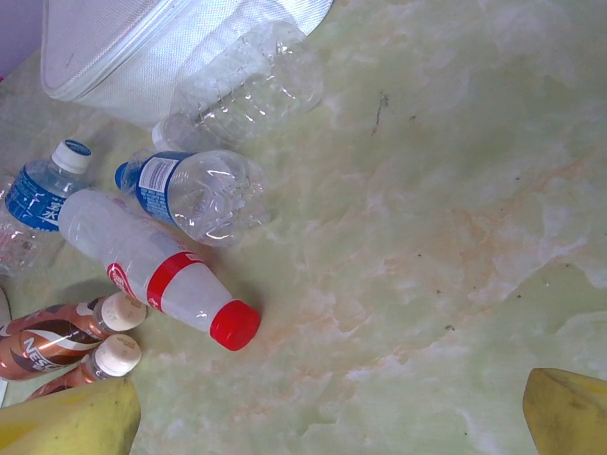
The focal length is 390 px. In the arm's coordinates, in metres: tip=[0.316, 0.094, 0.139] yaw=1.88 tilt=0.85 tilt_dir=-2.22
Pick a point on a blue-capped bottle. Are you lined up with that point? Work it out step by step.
Blue-capped bottle: at (38, 192)
Spot straight below the gripper: (465, 357)
Gap right in the picture ~ -0.369 m
Gap up in the picture ~ 0.150 m
Picture right, in the arm's axes = (cos(yaw), sin(yaw)) = (cos(1.88), sin(1.88)) = (-0.304, 0.953)
Picture up, in the arm's axes = (-sin(yaw), cos(yaw)) = (-0.953, -0.304)
Move = gap right * picture right + gap up * picture up = -0.369 * (-0.304, 0.953) + 0.150 * (-0.953, -0.304) = (-0.031, -0.397) m
Goal = tip + move = (0.316, 0.094) + (-0.031, -0.397) = (0.285, -0.303) m
Distance to move = sqrt((-0.031)**2 + (-0.397)**2) = 0.398 m
Lined up (within 0.02 m)? 0.398 >= 0.02, so no
